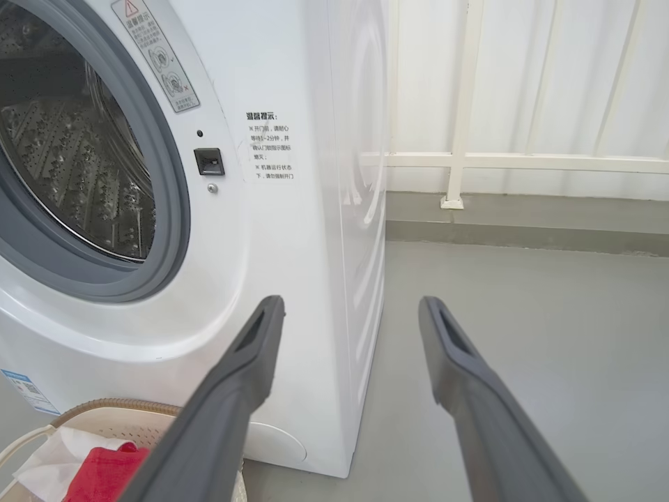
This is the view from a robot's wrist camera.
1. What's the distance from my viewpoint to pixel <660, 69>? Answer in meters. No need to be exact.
I'd say 0.93 m.
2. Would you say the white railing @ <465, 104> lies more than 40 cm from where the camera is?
yes
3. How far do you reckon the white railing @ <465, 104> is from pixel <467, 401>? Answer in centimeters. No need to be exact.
Just about 110 cm.
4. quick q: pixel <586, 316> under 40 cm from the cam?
no
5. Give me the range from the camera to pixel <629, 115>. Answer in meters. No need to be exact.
Close to 0.98 m.
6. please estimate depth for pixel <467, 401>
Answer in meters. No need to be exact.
Approximately 0.07 m.
